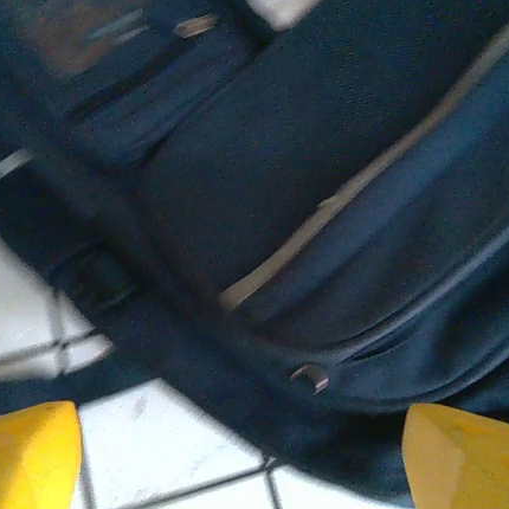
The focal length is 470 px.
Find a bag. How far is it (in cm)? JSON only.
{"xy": [332, 230], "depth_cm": 18.9}
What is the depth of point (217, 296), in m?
0.212
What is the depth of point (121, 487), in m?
0.259
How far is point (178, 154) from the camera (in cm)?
25.2
